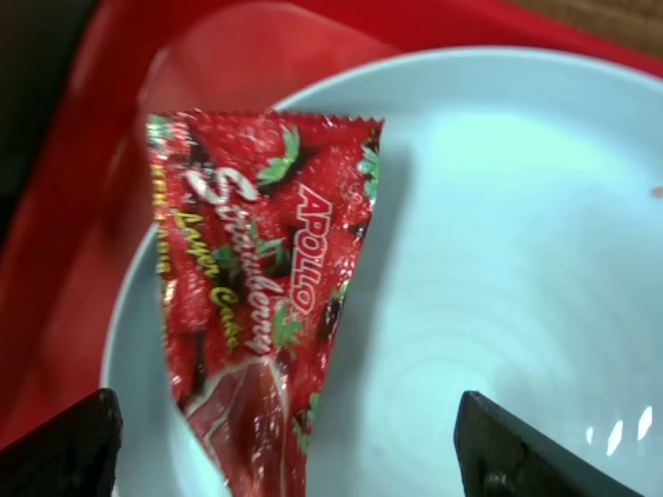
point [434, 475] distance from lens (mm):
128
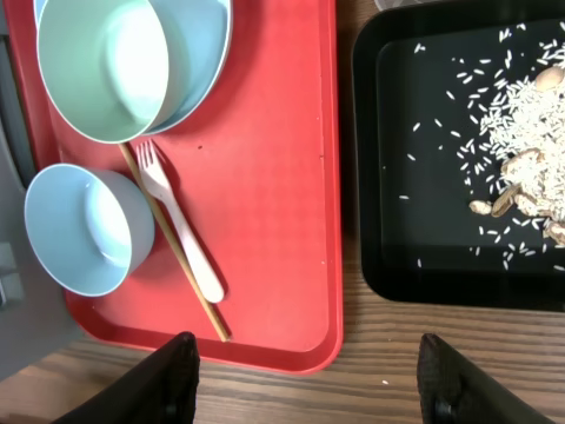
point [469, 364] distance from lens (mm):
73
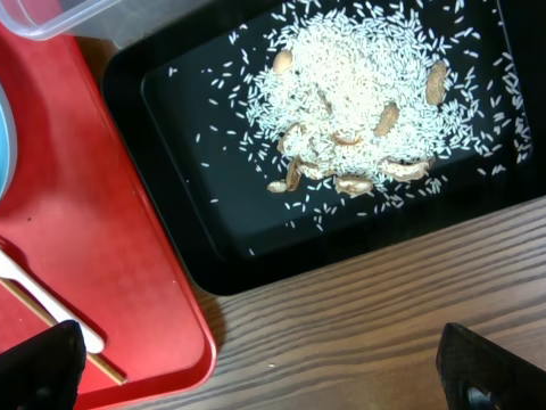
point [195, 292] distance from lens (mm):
325
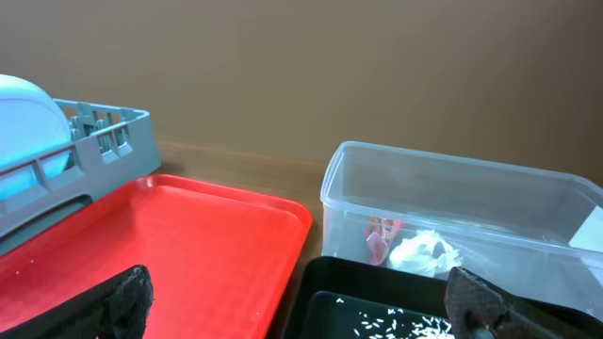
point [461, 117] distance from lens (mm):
545
